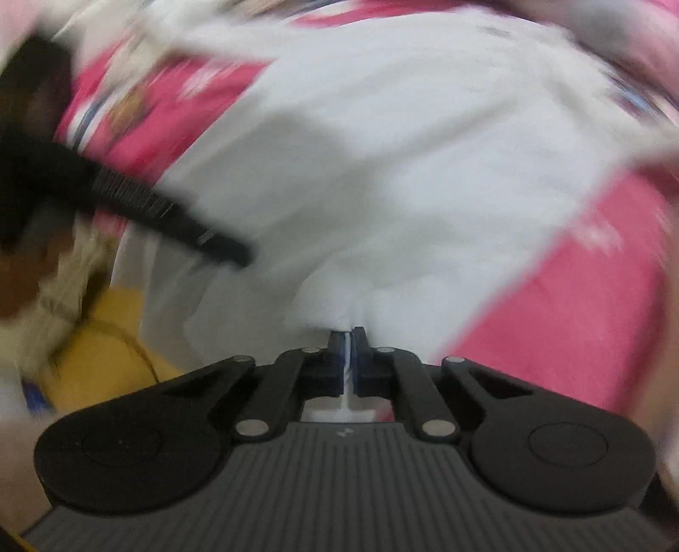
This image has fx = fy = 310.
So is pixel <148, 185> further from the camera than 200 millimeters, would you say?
no

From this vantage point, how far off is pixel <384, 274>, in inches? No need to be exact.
7 inches

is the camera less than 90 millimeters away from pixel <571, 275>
no

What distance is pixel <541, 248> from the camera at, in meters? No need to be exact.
0.18 meters

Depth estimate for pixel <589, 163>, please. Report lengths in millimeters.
198 millimeters

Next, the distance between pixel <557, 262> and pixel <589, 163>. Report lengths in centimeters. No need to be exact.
12 centimeters

